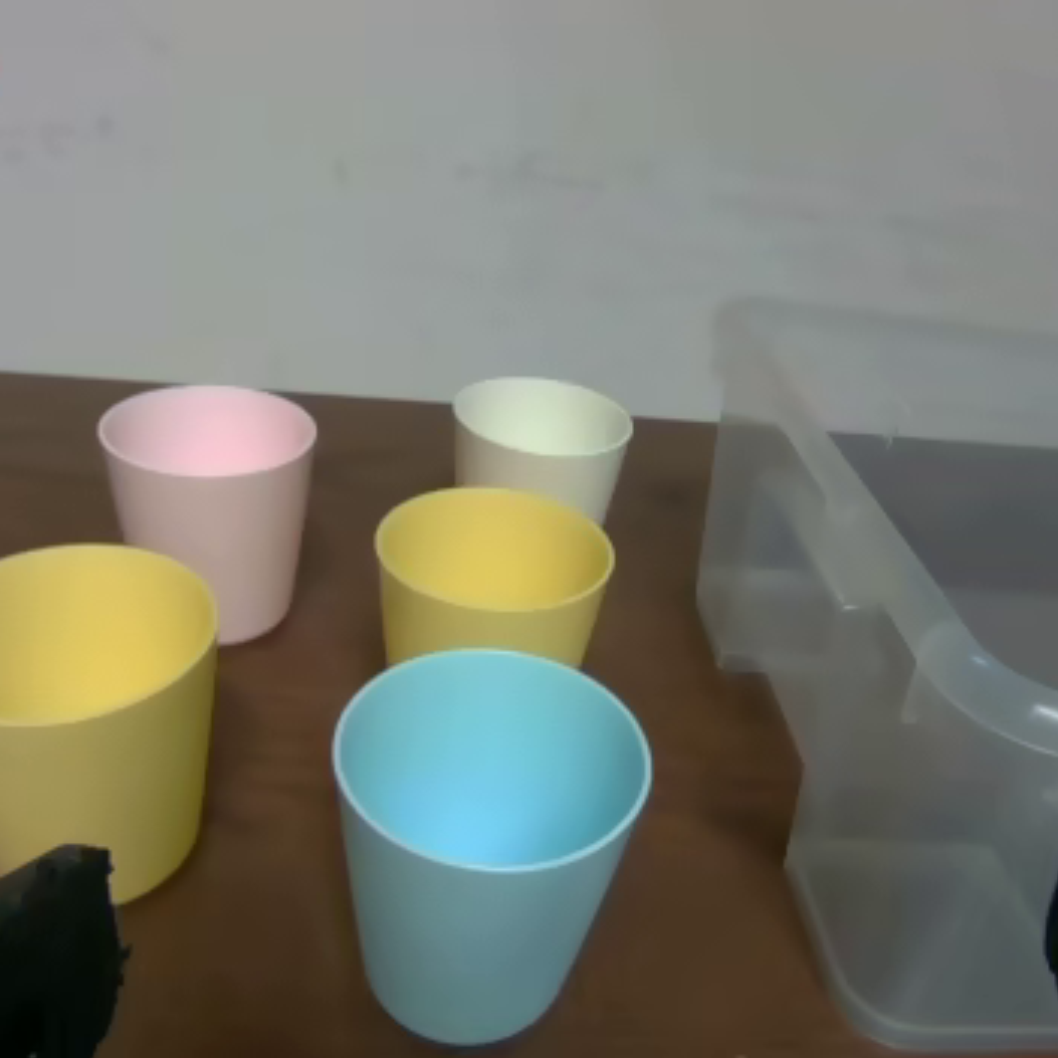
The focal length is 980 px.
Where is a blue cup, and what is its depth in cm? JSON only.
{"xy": [492, 755], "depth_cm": 27.7}
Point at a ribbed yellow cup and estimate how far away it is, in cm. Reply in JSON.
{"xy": [58, 649], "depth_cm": 29.1}
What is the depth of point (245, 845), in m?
0.30
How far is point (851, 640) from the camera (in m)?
0.25
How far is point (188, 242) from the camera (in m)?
0.54
